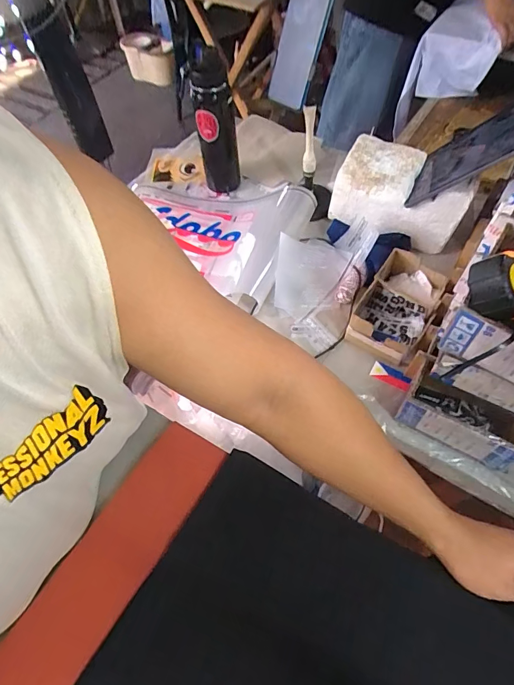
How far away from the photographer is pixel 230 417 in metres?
0.36

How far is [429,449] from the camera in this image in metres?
0.61

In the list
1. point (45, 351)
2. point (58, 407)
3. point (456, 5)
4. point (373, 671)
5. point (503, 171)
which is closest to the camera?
point (45, 351)

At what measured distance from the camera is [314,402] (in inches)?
13.85

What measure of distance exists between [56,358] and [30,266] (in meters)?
0.05

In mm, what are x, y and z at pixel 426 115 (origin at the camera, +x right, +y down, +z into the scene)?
(509, -680, 1246)

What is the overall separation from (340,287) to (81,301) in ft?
1.97

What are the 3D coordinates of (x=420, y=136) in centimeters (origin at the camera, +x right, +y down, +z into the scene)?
(43.9, -55.1, 111.3)

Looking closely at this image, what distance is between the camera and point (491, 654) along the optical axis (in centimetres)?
37.3

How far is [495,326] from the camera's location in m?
0.43

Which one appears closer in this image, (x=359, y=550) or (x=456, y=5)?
(x=359, y=550)

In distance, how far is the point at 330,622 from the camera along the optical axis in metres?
0.40

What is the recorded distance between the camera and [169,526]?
0.45 metres

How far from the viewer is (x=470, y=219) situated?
3.029 feet

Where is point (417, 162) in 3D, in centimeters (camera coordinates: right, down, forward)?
(30.8, -34.6, 79.7)

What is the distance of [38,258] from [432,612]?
450 mm

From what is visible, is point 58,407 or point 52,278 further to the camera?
point 58,407

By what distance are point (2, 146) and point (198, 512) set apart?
0.38 m

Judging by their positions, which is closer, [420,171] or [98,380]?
[98,380]

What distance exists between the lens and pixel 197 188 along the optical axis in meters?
0.99

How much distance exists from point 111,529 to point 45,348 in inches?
12.20

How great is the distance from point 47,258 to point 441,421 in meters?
0.52

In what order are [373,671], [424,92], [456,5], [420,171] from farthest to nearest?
[424,92], [456,5], [420,171], [373,671]
